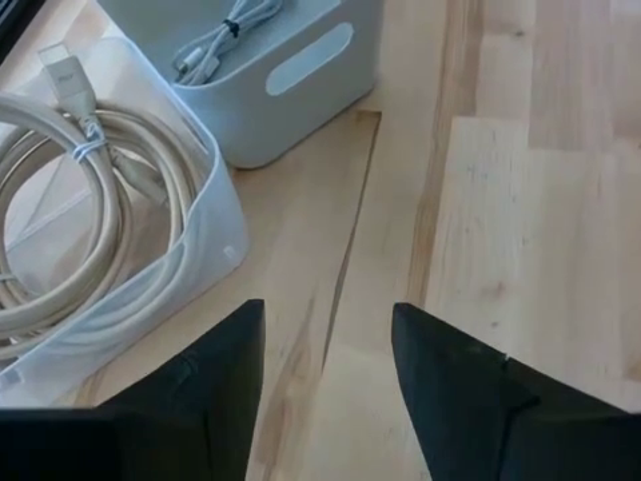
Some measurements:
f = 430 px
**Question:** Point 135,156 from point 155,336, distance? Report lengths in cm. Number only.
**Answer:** 10.5

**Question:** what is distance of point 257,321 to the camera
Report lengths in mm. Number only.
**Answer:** 93

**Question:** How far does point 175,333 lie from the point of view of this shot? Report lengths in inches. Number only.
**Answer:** 9.4

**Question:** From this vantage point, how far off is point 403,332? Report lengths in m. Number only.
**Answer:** 0.097

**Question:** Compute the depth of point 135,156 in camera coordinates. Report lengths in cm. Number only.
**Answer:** 24.7

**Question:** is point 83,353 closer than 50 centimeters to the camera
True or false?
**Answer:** True.

